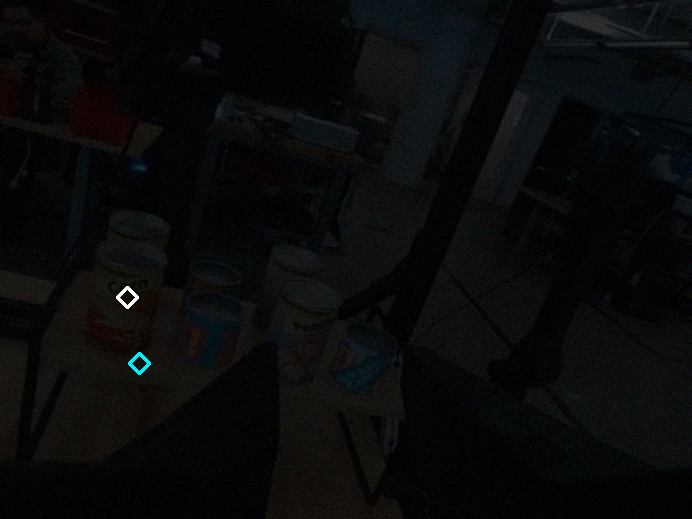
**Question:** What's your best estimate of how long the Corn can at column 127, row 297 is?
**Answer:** It's 113 mm long.

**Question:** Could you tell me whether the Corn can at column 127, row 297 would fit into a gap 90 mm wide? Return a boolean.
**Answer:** true

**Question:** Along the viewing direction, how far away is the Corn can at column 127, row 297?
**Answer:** About 479 mm from the camera.

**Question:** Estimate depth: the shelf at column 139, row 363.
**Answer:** It's roughly 505 mm from the lens.

